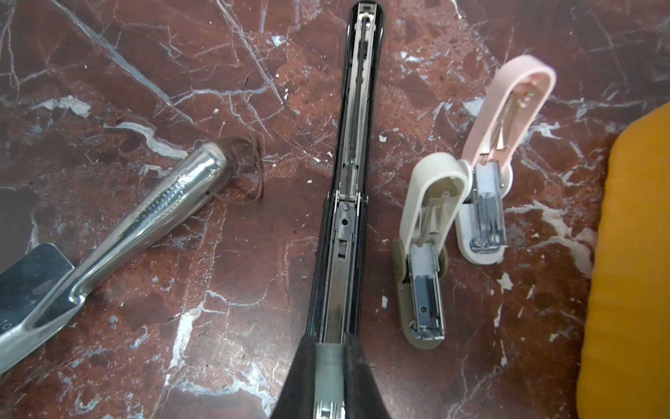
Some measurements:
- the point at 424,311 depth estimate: 14.3 centimeters.
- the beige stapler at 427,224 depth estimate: 13.3 centimeters.
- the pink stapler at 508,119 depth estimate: 12.8 centimeters.
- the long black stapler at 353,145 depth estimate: 15.7 centimeters.
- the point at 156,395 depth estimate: 15.9 centimeters.
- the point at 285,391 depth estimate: 6.5 centimeters.
